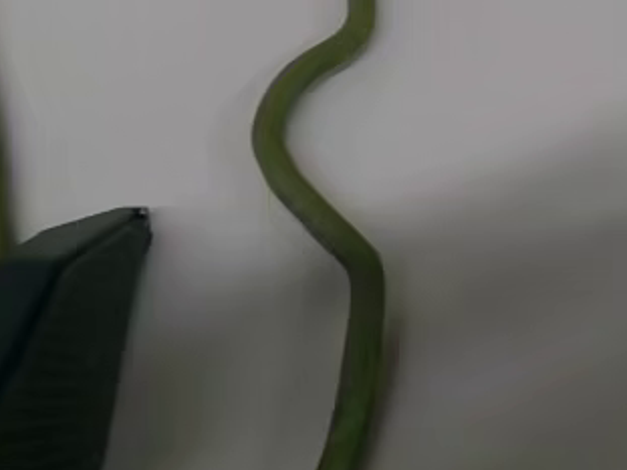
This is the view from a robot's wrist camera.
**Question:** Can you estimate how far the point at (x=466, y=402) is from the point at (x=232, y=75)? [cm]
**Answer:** 5.3 cm

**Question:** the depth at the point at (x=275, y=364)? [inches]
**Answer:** 3.8 in

